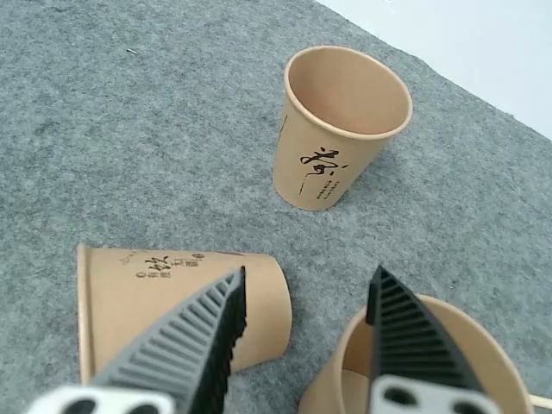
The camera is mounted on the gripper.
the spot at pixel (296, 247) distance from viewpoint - 9.0 inches
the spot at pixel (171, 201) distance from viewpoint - 8.6 inches
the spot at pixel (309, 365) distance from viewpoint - 8.0 inches
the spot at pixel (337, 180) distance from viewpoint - 8.5 inches
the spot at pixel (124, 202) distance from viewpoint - 8.3 inches
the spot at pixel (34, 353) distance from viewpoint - 6.6 inches
